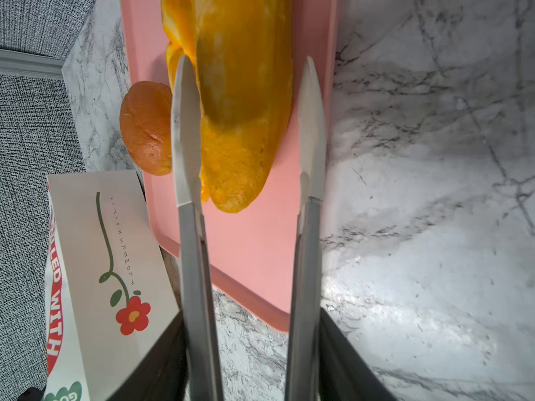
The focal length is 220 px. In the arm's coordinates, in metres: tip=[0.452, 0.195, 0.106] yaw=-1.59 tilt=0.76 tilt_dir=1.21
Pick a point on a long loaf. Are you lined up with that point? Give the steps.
Long loaf: pixel (242, 104)
Going straight down, the gripper lands at: (252, 320)
Error right in the image ≈ -0.046 m
Error up in the image ≈ 0.088 m
Image right, in the arm's axes = (cos(yaw), sin(yaw)) = (cos(-1.59), sin(-1.59)) = (-0.019, -1.000)
Image up, in the arm's axes = (-sin(yaw), cos(yaw)) = (1.000, -0.019)
Move = error right × image right + error up × image up = -0.046 × (-0.019, -1.000) + 0.088 × (1.000, -0.019) = (0.089, 0.044) m
Target = tip + move = (0.452, 0.195) + (0.089, 0.044) = (0.541, 0.239) m
Distance to move = √(0.089² + 0.044²) = 0.099 m
Lined up (within 0.02 m)? 0.099 ≥ 0.02, so no
